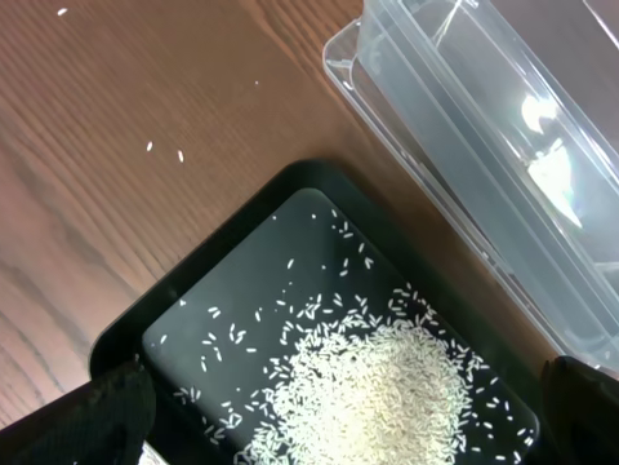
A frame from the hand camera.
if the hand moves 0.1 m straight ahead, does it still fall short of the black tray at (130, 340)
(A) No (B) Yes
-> B
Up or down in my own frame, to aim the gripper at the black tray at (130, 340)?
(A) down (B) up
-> A
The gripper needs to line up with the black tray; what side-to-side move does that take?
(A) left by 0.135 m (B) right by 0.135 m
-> A
